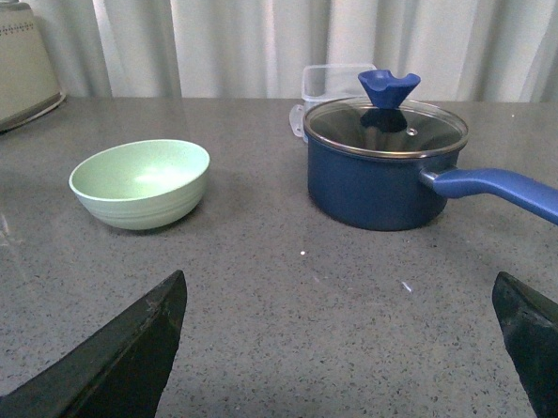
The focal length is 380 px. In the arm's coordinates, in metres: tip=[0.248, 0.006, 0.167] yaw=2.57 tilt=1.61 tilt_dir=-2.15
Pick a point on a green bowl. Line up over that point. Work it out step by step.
Green bowl: at (141, 185)
Spot straight below the gripper: below the picture
Gap right in the picture ≈ -0.198 m
Gap up in the picture ≈ 0.311 m
Picture right, in the arm's axes = (cos(yaw), sin(yaw)) = (cos(2.57), sin(2.57)) = (-0.841, 0.541)
Picture up, in the arm's axes = (-sin(yaw), cos(yaw)) = (-0.541, -0.841)
Move = gap right * picture right + gap up * picture up = -0.198 * (-0.841, 0.541) + 0.311 * (-0.541, -0.841) = (-0.002, -0.369) m
Goal = tip + move = (0.248, 0.006) + (-0.002, -0.369) = (0.246, -0.363) m
Length of the move = sqrt((-0.002)^2 + (-0.369)^2) = 0.369 m
Lined up already (within 0.02 m)? 0.369 >= 0.02, so no
